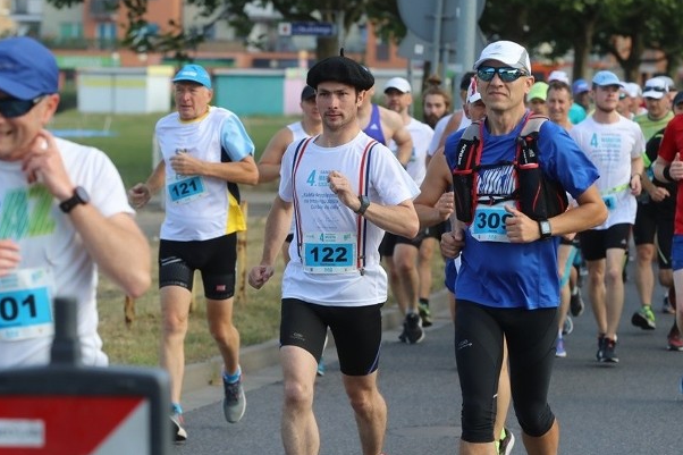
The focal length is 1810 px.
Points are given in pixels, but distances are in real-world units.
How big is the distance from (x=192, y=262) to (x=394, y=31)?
2589 centimetres

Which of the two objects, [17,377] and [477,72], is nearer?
[17,377]

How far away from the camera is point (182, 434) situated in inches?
369

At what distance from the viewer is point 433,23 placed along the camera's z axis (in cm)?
1620

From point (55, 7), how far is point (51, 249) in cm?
2672

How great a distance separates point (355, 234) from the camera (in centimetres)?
733

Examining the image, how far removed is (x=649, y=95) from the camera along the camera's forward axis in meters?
15.0

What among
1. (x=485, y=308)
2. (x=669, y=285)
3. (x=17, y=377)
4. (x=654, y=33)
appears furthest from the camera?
(x=654, y=33)

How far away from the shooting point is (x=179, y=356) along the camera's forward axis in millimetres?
9428

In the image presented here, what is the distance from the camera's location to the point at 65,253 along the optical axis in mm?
4471

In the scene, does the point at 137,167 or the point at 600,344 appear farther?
the point at 137,167

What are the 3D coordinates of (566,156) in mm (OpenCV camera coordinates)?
(821, -261, 6601)

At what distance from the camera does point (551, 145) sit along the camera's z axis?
21.6 feet

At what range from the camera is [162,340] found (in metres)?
9.37

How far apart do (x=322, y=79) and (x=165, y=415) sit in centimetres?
404

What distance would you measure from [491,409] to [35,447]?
11.0ft

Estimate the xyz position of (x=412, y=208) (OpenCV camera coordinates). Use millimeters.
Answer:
(285, -77, 7273)

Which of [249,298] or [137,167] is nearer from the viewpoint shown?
[249,298]

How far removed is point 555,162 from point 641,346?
7.35m

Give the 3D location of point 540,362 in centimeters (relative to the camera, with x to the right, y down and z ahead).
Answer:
(73, 50, 666)

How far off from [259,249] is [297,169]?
40.4 ft

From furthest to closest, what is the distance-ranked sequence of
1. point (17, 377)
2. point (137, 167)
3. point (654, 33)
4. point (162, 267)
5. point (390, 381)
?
point (654, 33), point (137, 167), point (390, 381), point (162, 267), point (17, 377)

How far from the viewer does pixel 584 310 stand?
1631cm
